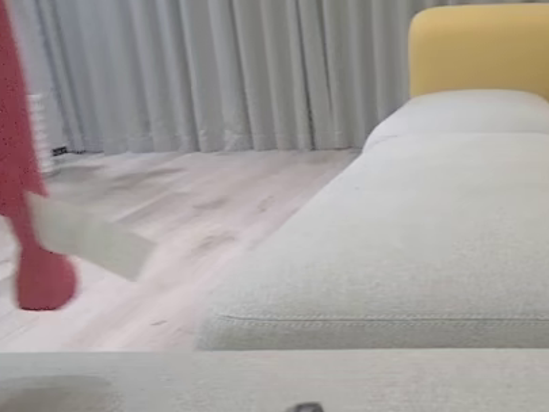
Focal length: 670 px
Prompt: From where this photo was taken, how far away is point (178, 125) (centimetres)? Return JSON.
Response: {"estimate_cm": 410.4}

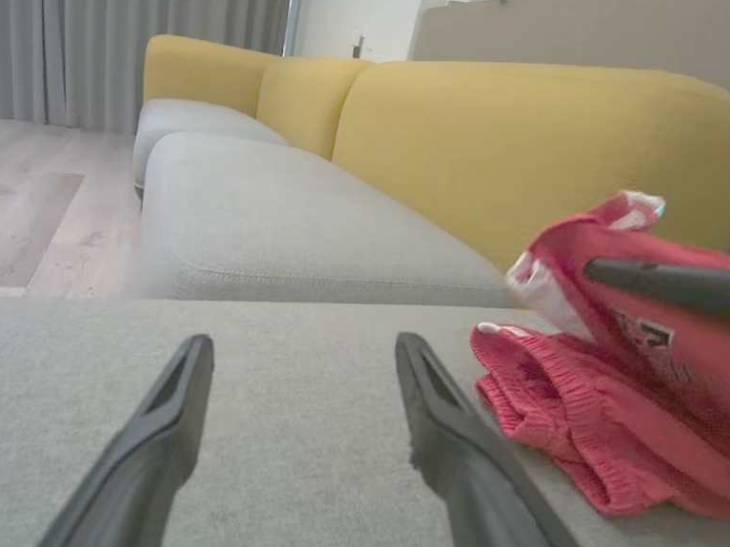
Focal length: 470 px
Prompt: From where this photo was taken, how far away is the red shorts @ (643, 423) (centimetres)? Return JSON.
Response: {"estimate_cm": 24.6}

